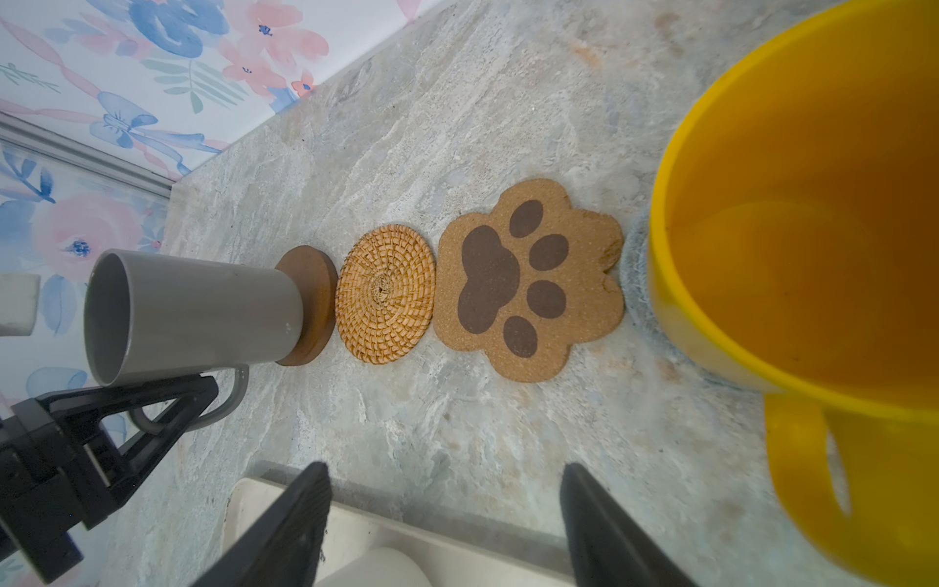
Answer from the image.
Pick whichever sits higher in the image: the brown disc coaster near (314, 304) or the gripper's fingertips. The brown disc coaster near (314, 304).
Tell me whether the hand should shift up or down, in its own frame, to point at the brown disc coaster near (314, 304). Down.
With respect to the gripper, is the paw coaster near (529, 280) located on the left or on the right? Right.
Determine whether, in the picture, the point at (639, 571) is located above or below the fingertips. Below.
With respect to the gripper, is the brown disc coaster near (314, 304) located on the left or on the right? Left.
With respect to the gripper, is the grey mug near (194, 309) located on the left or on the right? Left.
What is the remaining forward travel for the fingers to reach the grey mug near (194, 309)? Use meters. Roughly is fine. Approx. 0.13 meters.
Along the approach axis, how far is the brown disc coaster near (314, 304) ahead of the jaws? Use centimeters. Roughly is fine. Approx. 20 centimeters.
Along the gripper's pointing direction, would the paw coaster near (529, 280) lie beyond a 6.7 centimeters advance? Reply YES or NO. YES.
